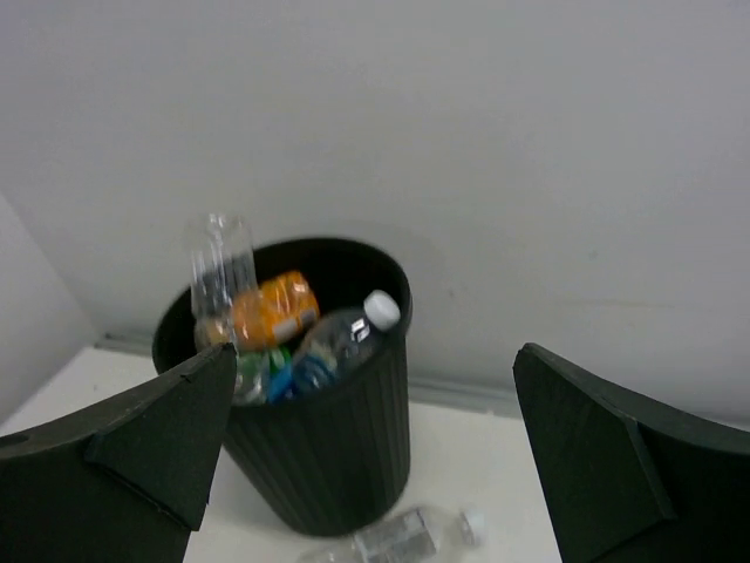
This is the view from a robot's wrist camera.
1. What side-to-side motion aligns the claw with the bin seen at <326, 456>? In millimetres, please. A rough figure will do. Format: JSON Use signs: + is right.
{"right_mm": -47}
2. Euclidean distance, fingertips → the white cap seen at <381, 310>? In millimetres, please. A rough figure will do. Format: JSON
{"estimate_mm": 249}
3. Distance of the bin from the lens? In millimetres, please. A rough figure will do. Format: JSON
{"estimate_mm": 403}
